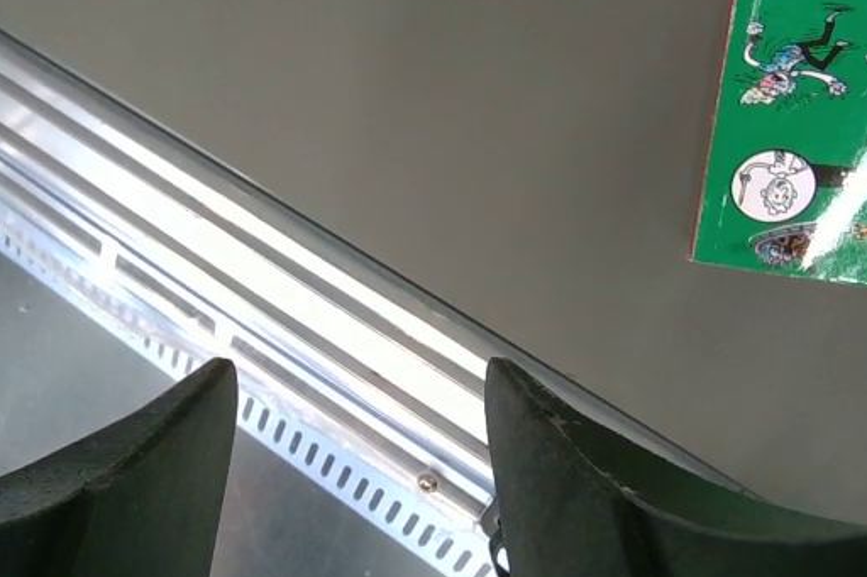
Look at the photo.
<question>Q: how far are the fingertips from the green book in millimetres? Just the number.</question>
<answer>150</answer>
